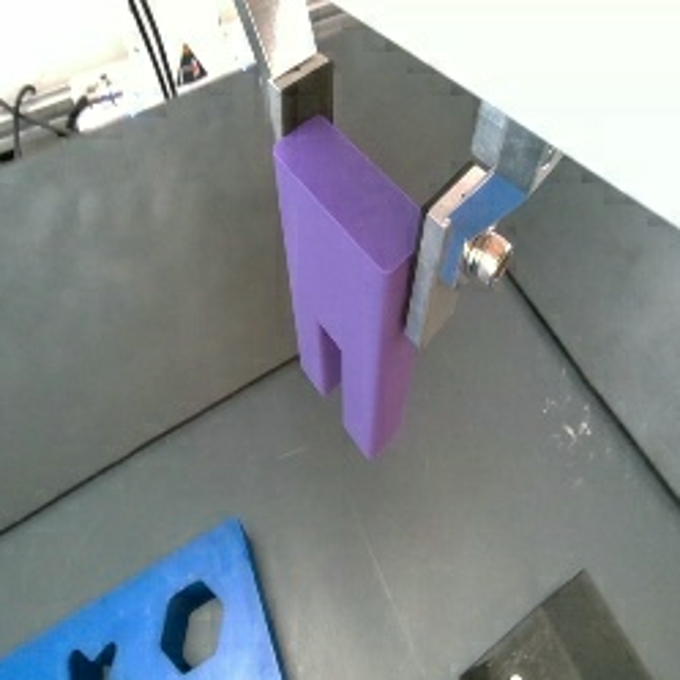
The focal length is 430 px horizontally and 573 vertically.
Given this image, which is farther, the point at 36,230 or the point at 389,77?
the point at 389,77

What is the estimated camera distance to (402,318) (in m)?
0.14

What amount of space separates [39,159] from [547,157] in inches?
15.00

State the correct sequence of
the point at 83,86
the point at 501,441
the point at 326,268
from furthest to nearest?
the point at 83,86 → the point at 501,441 → the point at 326,268

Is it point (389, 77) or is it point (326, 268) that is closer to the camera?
point (326, 268)

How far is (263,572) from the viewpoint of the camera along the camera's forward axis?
35.2 cm

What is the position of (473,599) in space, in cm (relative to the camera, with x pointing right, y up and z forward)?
(10.7, -15.6, 34.2)

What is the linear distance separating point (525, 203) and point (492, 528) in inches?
10.30

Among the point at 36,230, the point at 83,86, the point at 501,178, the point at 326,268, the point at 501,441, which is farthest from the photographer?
the point at 83,86

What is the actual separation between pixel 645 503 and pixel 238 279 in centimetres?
39.3

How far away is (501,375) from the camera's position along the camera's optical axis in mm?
431

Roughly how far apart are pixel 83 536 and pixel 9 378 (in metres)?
0.12

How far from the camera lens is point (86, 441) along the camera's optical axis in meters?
0.38

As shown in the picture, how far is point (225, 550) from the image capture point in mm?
312

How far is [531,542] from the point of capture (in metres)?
0.36

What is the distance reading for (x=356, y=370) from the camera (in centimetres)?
17.0

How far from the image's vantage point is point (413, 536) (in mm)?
364

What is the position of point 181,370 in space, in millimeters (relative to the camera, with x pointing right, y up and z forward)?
(-148, -21, 397)

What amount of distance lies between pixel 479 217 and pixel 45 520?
42.1 centimetres

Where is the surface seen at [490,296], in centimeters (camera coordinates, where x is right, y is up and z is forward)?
(16.6, 3.6, 47.6)

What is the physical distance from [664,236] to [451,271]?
0.36 meters

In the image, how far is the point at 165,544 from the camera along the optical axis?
1.187 feet
